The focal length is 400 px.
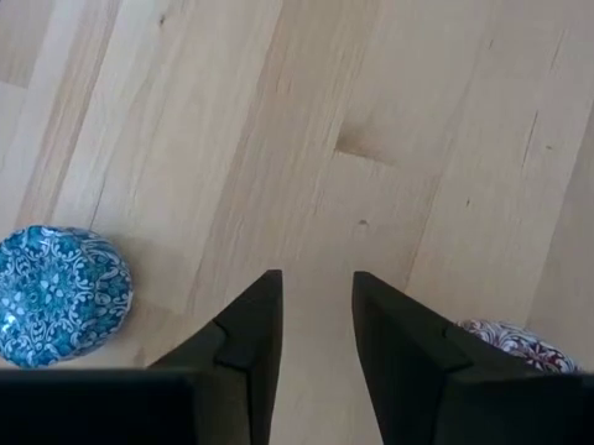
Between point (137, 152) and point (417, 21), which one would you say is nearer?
point (417, 21)

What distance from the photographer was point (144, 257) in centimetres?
19.0

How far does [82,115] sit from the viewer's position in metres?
0.207

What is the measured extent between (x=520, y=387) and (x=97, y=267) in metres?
0.163

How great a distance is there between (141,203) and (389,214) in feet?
0.383

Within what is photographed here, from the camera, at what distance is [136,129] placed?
0.199 metres

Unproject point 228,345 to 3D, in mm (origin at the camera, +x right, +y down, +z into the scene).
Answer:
(-11, 20, 65)

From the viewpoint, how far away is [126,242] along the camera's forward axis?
0.193 metres

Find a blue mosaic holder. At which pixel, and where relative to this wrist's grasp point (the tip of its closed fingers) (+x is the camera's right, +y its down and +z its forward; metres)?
(56, 297), offset (-0.106, 0.012, 0.052)

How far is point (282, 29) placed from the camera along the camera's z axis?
18.7 centimetres

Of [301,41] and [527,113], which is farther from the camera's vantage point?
[301,41]

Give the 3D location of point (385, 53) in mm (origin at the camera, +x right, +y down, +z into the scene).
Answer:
(38, -73, 175)

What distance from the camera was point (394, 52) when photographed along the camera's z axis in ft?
0.571

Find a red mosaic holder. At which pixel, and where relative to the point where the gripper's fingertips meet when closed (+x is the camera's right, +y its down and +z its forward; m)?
(515, 340), offset (0.059, 0.018, 0.013)

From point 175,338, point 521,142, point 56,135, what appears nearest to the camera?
point 521,142

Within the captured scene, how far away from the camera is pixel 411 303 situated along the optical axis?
0.084 meters

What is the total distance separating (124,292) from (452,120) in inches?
6.27

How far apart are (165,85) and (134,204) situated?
6.1cm

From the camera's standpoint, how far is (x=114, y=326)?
17.5 cm
